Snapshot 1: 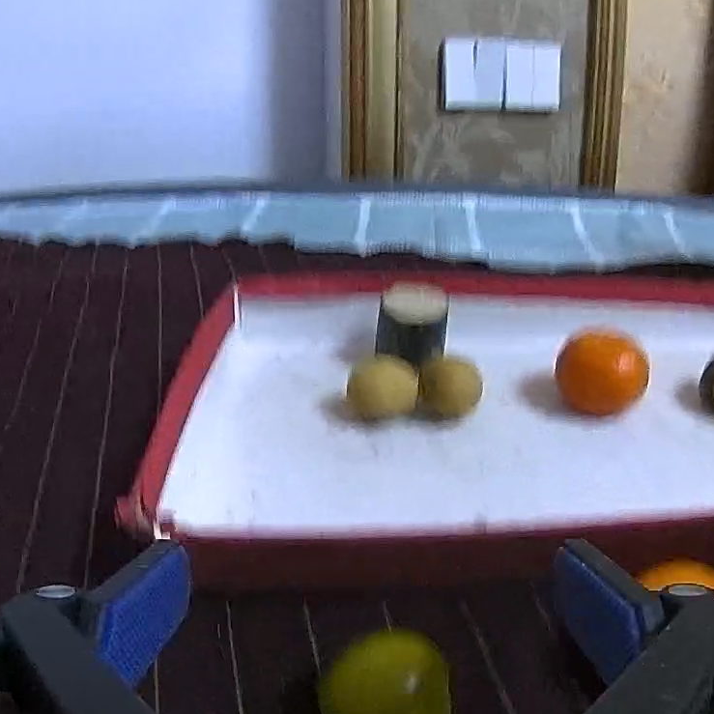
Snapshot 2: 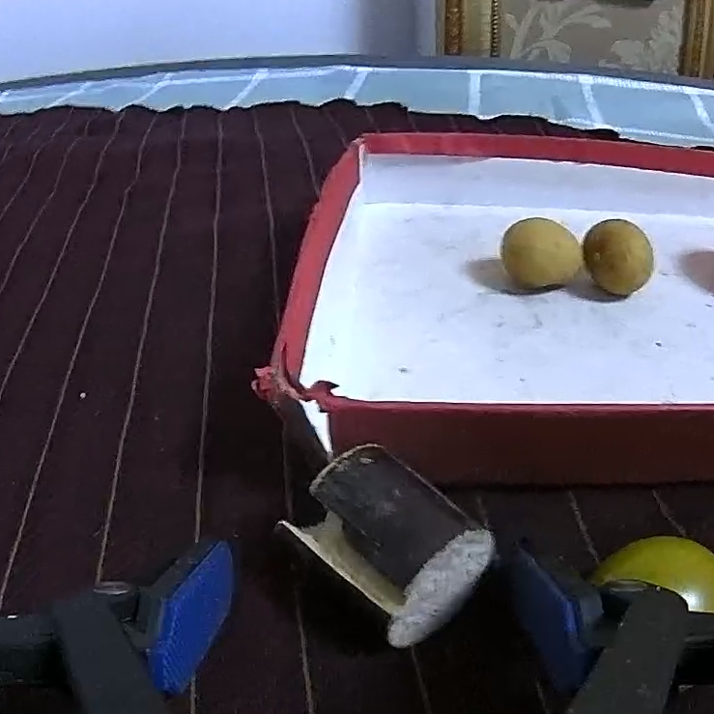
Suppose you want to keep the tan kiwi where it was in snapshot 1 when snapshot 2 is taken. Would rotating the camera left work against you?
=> yes
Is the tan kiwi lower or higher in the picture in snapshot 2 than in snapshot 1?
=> higher
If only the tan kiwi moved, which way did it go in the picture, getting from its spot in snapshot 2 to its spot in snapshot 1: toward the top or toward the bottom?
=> toward the bottom
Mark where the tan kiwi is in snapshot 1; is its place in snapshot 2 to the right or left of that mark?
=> right
